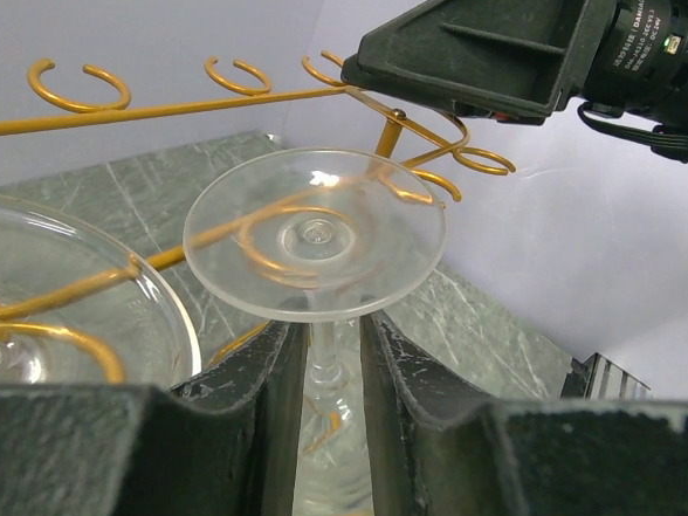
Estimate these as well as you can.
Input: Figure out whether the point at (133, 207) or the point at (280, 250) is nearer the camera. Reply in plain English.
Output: I'd say the point at (280, 250).
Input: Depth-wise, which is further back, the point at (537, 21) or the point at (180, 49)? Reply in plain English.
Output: the point at (180, 49)
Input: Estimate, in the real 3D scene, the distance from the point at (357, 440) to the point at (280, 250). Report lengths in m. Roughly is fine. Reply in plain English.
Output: Just about 0.38 meters.
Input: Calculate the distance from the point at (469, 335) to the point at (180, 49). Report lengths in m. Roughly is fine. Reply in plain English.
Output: Looks like 0.58 meters.
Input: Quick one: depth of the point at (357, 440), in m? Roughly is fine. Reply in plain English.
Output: Estimated at 0.47 meters.
